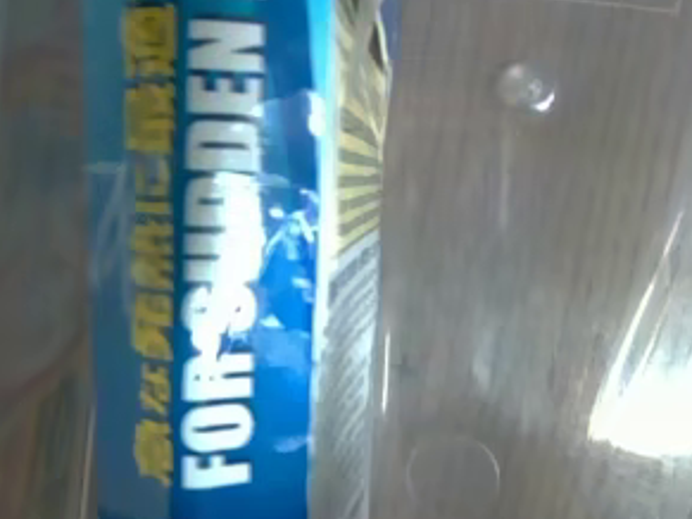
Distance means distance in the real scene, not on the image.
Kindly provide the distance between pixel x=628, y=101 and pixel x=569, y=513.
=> 8.8 centimeters.
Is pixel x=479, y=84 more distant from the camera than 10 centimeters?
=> Yes.
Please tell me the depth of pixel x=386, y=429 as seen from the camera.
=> 17.3 centimeters.
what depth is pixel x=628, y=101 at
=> 16.3 centimeters.
